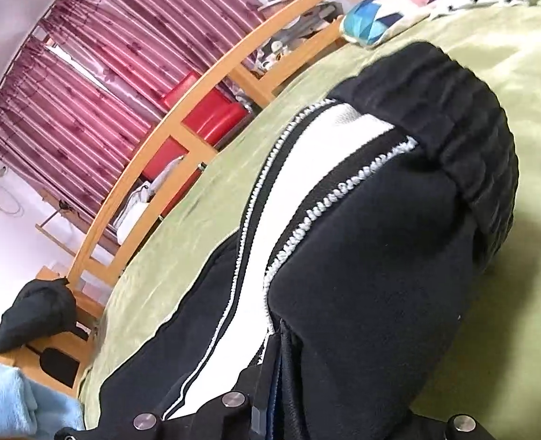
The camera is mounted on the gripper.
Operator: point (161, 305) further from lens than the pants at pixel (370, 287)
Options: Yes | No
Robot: Yes
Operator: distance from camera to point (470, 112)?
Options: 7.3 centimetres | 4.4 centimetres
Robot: 7.3 centimetres
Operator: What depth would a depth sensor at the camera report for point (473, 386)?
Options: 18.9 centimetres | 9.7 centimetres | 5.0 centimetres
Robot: 9.7 centimetres
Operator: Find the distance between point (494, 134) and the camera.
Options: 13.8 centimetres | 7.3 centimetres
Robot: 7.3 centimetres
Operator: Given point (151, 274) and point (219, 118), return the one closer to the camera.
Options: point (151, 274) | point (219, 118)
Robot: point (151, 274)
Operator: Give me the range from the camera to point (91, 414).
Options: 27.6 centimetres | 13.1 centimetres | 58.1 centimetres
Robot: 58.1 centimetres
